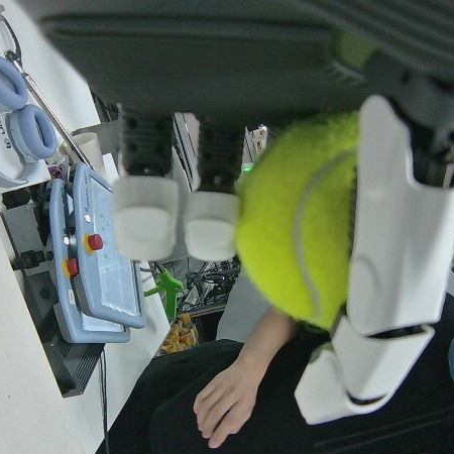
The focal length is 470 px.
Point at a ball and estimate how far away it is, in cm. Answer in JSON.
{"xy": [302, 227], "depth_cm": 11.4}
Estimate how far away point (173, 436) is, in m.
0.98
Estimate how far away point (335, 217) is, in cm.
11.0
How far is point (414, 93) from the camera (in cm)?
7.2
